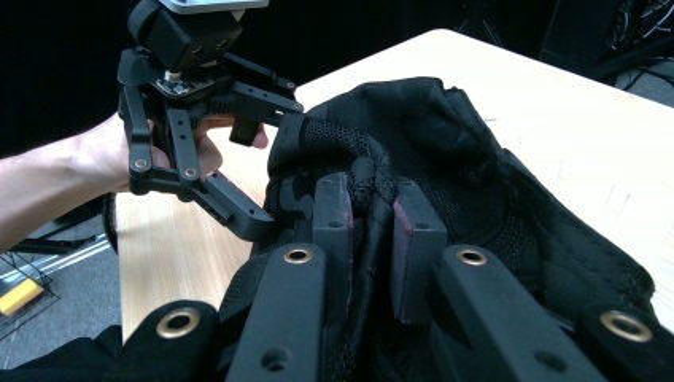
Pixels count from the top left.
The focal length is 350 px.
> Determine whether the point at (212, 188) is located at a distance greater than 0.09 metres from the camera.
Yes
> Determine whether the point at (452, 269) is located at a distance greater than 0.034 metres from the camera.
Yes
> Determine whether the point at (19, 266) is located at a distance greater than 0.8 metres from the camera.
Yes
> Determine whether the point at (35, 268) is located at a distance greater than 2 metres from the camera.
No
